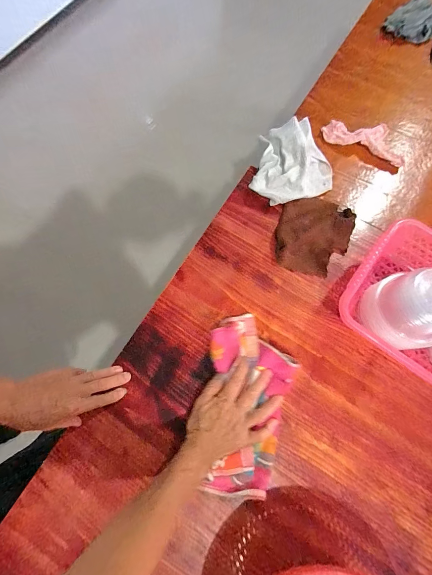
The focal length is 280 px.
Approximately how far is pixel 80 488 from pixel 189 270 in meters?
0.38

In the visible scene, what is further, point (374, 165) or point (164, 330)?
point (374, 165)

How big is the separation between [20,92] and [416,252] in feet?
6.42

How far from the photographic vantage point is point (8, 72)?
1.41 meters

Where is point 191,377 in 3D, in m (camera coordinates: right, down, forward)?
(-0.040, 0.149, 0.459)

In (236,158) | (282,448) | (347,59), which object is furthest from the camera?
(236,158)

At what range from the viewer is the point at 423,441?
0.43 metres

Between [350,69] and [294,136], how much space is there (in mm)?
264

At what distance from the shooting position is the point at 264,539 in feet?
1.31

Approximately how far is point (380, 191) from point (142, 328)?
53.2 cm

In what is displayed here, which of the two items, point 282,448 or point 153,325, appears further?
point 153,325

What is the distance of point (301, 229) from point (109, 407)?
44.6cm

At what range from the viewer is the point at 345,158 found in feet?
1.88

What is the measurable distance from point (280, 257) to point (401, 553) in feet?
1.53

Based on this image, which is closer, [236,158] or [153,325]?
[153,325]

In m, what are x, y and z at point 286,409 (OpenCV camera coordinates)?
(0.111, 0.191, 0.436)

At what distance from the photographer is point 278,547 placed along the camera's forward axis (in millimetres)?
395

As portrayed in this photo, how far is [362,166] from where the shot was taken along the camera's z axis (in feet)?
1.85

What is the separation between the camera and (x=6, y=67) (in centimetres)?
139.1

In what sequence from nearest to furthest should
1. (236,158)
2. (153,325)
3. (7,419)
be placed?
(7,419), (153,325), (236,158)

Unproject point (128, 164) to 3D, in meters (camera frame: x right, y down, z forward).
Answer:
(-0.493, -0.693, 1.561)

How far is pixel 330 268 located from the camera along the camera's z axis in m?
0.51

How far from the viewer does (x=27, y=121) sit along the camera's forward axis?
1.48m
